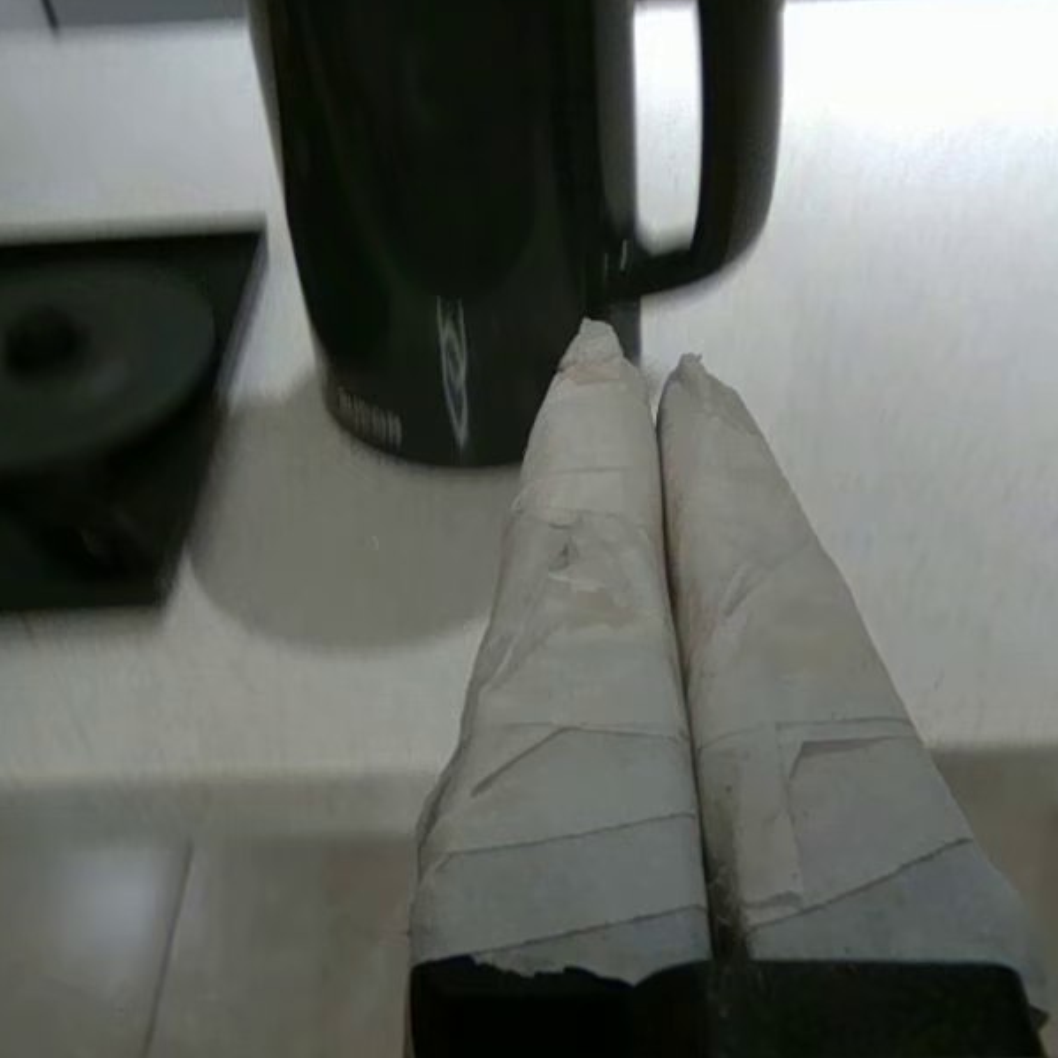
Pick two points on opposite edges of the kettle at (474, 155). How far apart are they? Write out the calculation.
True size ≈ 16.4 cm
Edge pixels: (276, 155), (775, 155)
Size in pixels = 775 − 276 = 499 px
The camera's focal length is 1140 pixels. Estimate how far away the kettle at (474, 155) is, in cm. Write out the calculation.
Distance = focal length × true size / size in pixels = 1140 × 16.4 / 499 = 37.5 cm
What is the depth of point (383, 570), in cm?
41.5
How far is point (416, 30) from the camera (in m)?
0.329
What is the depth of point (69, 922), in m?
1.246
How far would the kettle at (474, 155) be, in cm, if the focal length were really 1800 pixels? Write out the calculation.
Distance = focal length × true size / size in pixels = 1800 × 16.4 / 499 = 59.2 cm
